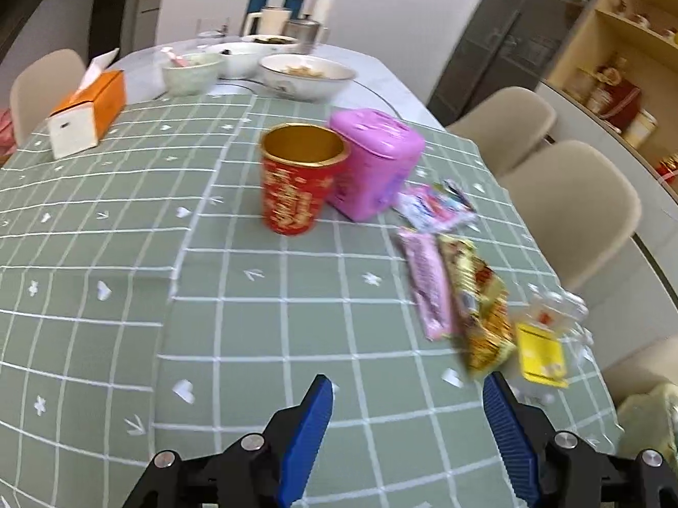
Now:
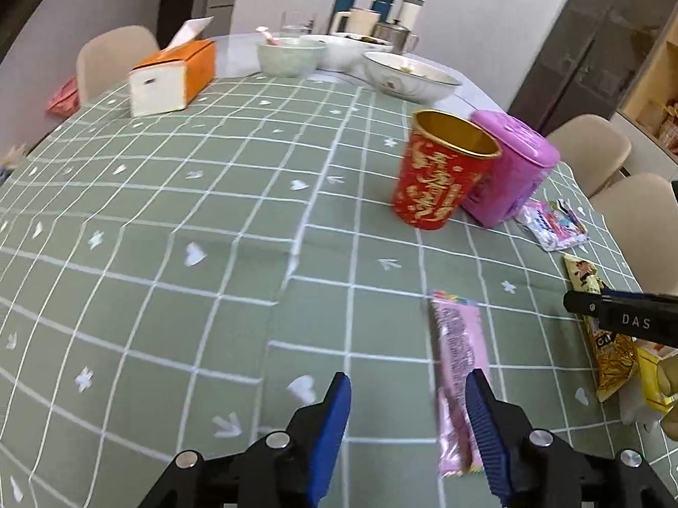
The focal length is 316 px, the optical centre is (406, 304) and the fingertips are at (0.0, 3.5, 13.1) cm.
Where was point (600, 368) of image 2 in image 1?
[470, 349]
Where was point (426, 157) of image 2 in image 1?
[272, 174]
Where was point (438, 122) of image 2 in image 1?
[283, 139]
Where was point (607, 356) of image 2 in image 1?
[474, 337]
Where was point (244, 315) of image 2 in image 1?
[140, 336]
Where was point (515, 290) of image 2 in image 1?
[379, 282]
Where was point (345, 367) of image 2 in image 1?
[214, 370]
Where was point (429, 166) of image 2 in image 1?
[276, 182]
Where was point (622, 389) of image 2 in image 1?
[503, 366]
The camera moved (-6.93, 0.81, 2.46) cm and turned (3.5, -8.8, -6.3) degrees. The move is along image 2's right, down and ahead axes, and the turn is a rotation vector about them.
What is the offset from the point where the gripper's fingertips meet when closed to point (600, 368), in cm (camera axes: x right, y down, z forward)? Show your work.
In image 1: (470, 349)
Lens distortion: too large to triangulate
Depth ≈ 21.7 cm
Right of the camera ≈ 15.7 cm
Down from the camera ≈ 5.2 cm
Offset = (right, down, depth) - fingertips = (15.7, 5.2, 21.7) - (0.0, 3.5, 13.1) = (15.7, 1.7, 8.6) cm
Between the fingers? no
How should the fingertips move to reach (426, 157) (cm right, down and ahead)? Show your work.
In image 1: (272, 174)
Lens distortion: too large to triangulate
Depth ≈ 19.7 cm
Right of the camera ≈ 1.4 cm
Down from the camera ≈ -10.0 cm
Offset = (right, down, depth) - fingertips = (1.4, -10.0, 19.7) - (0.0, 3.5, 13.1) = (1.4, -13.5, 6.6) cm
Between the fingers? no
